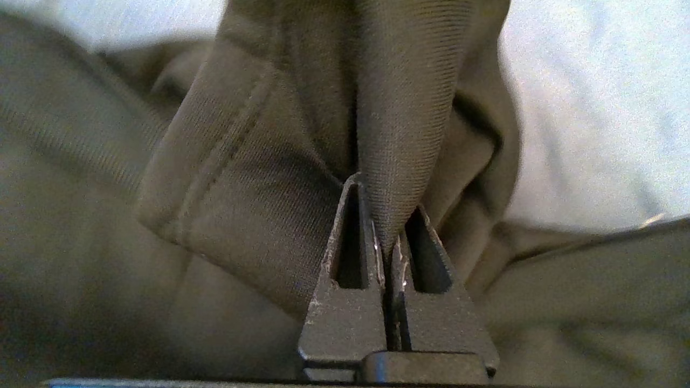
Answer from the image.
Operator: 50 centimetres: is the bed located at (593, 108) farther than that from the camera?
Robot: Nope.
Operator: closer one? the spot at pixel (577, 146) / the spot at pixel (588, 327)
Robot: The spot at pixel (588, 327).
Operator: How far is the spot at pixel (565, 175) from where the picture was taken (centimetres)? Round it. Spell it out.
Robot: Twenty-three centimetres.
